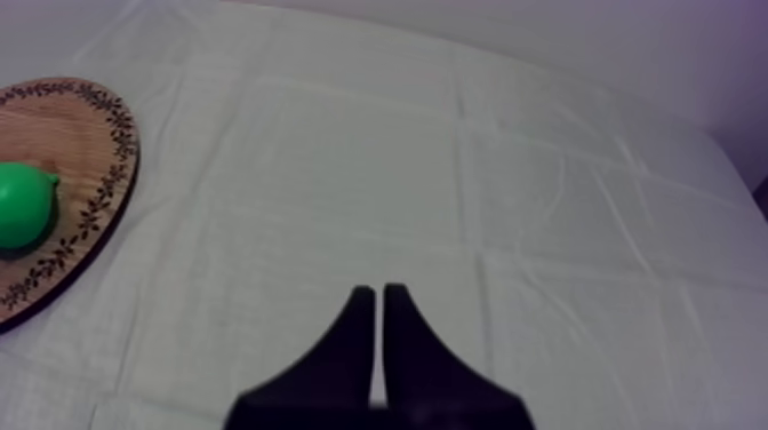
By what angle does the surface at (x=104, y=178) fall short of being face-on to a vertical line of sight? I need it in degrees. 3°
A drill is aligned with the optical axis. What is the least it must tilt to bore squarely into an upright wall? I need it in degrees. 47°
